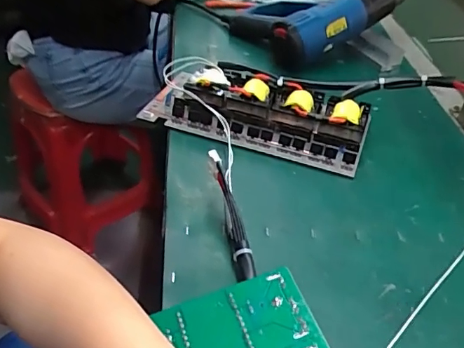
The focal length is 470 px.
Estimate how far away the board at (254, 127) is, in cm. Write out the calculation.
Endpoints: (164, 87), (364, 142)
True size ~ 27.1 cm
Size in the image = sqrt((364 - 164)**2 + (142 - 87)**2) = 207 px
Distance from the camera = focal length * true size / size in the image = 470 * 27.1 / 207 = 61.5 cm
